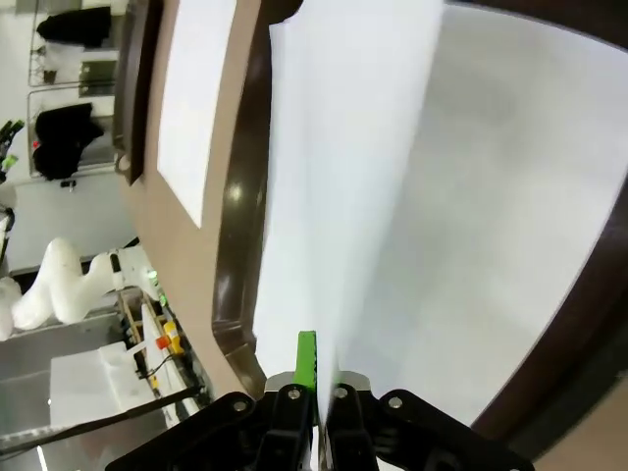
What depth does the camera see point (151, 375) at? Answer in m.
1.189 metres.

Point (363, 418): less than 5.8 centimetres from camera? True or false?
False.

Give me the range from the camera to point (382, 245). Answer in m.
0.211 metres.

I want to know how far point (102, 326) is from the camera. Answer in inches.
149.4 inches.

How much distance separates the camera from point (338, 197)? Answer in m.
0.232 metres.

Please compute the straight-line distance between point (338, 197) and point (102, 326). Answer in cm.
455.7 centimetres.

